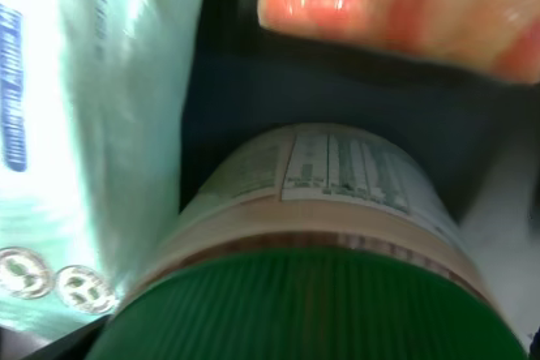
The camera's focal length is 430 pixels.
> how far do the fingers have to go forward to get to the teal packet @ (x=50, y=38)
Roughly 6 mm
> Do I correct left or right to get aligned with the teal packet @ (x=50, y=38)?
Left
